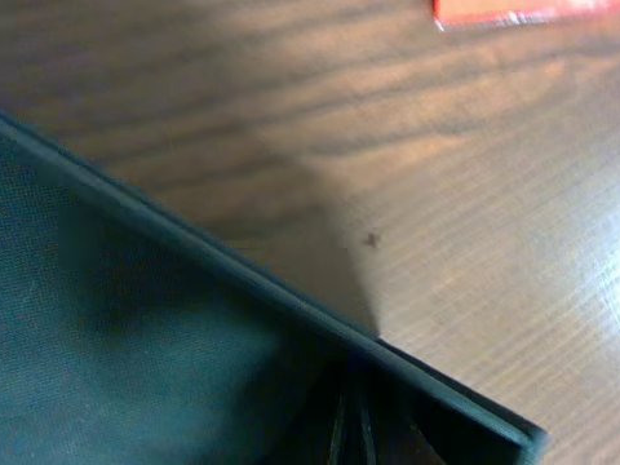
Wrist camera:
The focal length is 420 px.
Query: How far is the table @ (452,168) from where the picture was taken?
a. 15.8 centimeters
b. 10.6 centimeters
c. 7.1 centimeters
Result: a
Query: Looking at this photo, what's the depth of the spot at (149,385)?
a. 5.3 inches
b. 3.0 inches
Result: a
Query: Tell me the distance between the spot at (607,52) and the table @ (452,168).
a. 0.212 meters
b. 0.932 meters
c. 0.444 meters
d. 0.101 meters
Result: d
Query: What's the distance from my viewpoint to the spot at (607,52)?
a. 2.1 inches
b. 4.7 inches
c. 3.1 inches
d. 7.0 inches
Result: d
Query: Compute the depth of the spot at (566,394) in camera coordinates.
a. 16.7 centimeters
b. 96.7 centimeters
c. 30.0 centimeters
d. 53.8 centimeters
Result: a
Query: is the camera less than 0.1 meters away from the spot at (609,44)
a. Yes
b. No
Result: b
